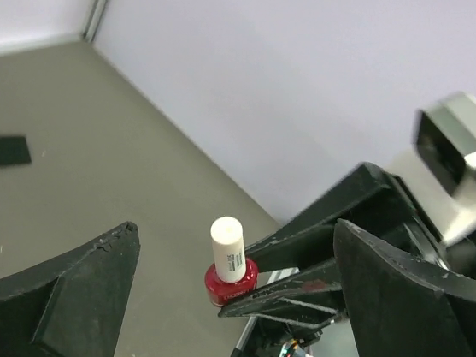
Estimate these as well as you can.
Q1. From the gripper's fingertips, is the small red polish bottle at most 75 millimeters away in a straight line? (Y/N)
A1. Y

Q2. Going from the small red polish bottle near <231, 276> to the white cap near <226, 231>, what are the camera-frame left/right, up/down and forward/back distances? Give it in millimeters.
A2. left by 2 millimeters, up by 27 millimeters, back by 20 millimeters

